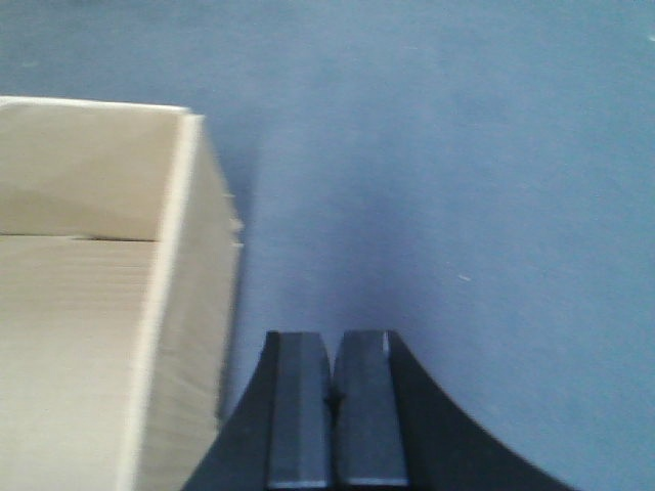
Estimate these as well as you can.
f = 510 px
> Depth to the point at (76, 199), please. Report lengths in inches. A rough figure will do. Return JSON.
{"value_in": 15}
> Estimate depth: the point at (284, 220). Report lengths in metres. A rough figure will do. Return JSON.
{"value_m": 0.48}
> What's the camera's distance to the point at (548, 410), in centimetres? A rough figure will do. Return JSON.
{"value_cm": 40}
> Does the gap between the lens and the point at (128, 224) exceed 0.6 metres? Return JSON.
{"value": false}
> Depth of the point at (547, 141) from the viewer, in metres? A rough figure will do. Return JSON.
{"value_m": 0.53}
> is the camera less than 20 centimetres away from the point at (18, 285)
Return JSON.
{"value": false}
